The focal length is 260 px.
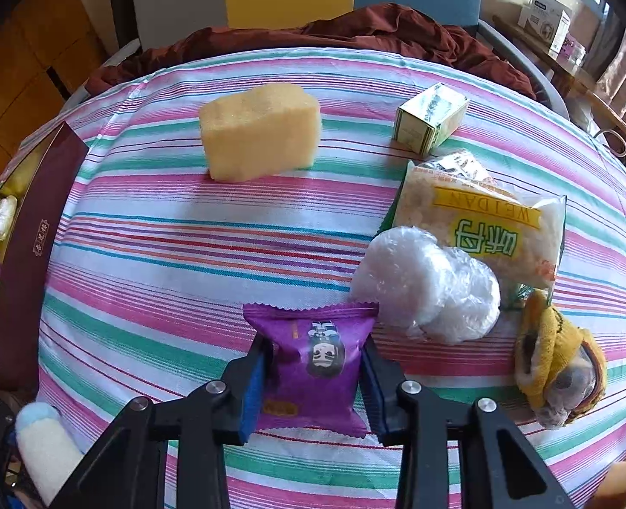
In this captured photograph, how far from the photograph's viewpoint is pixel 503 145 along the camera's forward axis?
0.573ft

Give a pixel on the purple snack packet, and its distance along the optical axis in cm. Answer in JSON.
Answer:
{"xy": [313, 364], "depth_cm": 8.8}

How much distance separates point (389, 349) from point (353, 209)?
81mm

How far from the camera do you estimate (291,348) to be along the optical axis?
0.089 m

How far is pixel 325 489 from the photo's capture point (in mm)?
89

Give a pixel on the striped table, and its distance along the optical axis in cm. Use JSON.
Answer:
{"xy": [168, 268], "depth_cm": 14.0}

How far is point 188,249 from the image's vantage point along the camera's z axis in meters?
0.145

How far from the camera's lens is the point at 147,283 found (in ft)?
0.448

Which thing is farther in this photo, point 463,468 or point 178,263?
point 178,263

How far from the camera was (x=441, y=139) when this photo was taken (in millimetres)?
165

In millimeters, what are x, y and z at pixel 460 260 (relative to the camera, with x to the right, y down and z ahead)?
(62, 2, 97)

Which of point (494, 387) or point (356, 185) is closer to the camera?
point (494, 387)

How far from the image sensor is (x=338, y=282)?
13.4cm

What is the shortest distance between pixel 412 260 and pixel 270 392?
0.078 meters

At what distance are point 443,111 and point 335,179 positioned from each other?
0.095m

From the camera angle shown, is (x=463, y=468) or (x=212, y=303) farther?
(x=212, y=303)

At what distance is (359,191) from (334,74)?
15.2cm

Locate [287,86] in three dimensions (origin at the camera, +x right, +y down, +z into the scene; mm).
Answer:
(-14, -95, 126)

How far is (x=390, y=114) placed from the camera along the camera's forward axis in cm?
18.7

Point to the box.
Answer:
[23,264]
